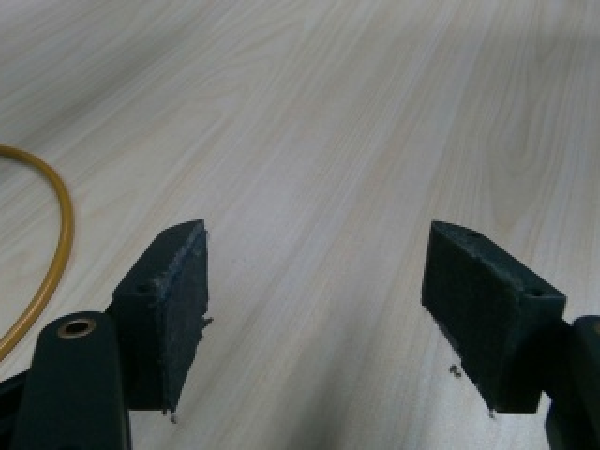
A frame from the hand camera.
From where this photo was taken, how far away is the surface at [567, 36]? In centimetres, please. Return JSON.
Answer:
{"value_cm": 30.0}
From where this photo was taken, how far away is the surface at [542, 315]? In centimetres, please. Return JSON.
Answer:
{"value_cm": 7.2}
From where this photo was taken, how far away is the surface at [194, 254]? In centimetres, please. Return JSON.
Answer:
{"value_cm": 8.9}
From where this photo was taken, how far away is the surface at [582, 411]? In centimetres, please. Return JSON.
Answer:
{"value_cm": 6.5}
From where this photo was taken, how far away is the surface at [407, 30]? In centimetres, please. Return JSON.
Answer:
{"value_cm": 30.4}
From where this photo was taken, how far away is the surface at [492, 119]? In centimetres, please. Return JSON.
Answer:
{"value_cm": 24.1}
